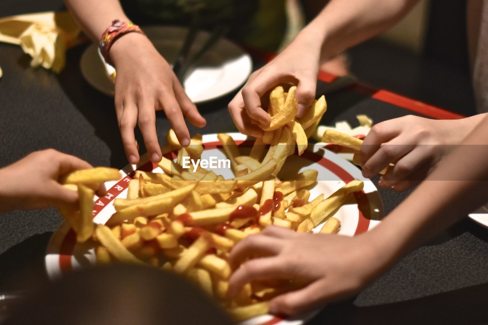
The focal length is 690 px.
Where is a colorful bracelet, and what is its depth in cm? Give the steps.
Pixel: (114, 35)
Edge pixels: (100, 50), (131, 22)
Size in the image = √((131 − 100)² + (50 − 22)²) = 42 px
Actual size ≈ 4.5 cm
Depth = focal length × actual size / size in the image = 690 × 4.5 / 42 = 73.9 cm
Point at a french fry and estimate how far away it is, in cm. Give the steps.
Pixel: (149, 199)
Edge pixels: (113, 206), (195, 185)
Size in the image = √((195 − 113)² + (206 − 185)²) = 85 px
Actual size ≈ 6.7 cm
Depth = focal length × actual size / size in the image = 690 × 6.7 / 85 = 54.4 cm
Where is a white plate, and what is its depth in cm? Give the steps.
Pixel: (201, 77)
Edge pixels: (80, 62), (251, 65)
Size in the image = √((251 − 80)² + (65 − 62)²) = 171 px
Actual size ≈ 21.0 cm
Depth = focal length × actual size / size in the image = 690 × 21.0 / 171 = 84.7 cm
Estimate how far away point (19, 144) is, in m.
0.727
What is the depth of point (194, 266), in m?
0.516
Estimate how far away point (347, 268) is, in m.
0.482
